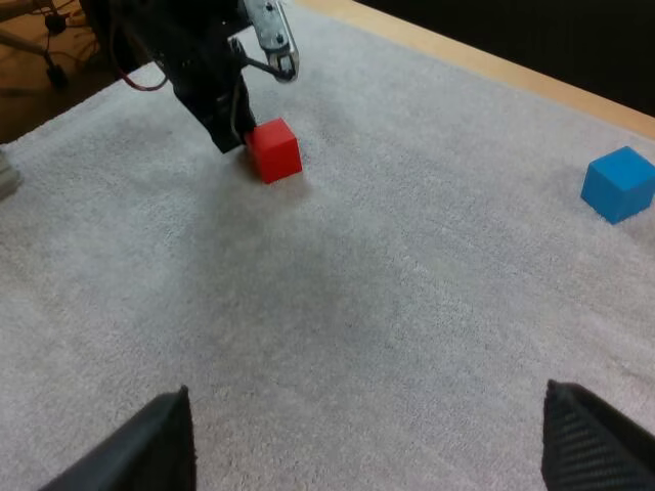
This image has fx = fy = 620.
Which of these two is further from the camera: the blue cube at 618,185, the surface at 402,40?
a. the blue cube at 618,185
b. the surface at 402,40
b. the surface at 402,40
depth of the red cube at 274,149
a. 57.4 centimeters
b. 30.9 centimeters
a. 57.4 centimeters
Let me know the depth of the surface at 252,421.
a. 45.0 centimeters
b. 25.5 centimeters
a. 45.0 centimeters
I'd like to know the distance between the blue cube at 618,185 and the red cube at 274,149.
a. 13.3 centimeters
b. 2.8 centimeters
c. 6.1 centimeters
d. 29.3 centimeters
d. 29.3 centimeters
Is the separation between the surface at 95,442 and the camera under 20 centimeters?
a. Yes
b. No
b. No
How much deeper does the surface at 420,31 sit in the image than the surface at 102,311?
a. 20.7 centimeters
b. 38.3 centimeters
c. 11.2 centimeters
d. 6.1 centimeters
a. 20.7 centimeters
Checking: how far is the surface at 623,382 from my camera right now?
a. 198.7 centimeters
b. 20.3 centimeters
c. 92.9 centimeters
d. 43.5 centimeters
d. 43.5 centimeters
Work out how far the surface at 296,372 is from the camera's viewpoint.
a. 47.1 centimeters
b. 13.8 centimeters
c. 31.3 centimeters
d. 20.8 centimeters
a. 47.1 centimeters
